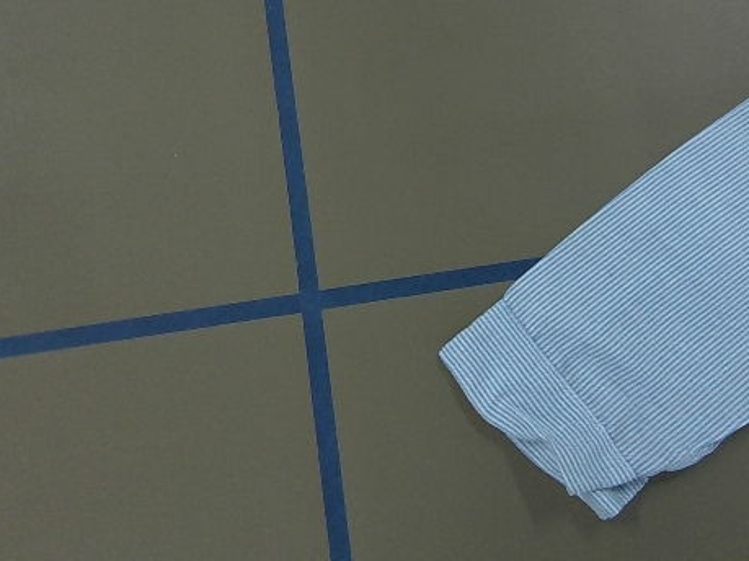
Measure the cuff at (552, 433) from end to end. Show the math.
True size ≈ 11.3 cm
Endpoints: (468, 328), (616, 512)
Size in the image = sqrt((616 - 468)^2 + (512 - 328)^2) = 236 px
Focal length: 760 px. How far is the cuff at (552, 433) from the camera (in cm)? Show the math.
Distance = focal length * true size / size in the image = 760 * 11.3 / 236 = 36.4 cm
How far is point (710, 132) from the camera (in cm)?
41.5
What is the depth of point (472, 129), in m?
0.41
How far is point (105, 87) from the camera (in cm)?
40.1
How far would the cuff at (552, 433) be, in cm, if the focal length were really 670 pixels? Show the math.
Distance = focal length * true size / size in the image = 670 * 11.3 / 236 = 32.1 cm
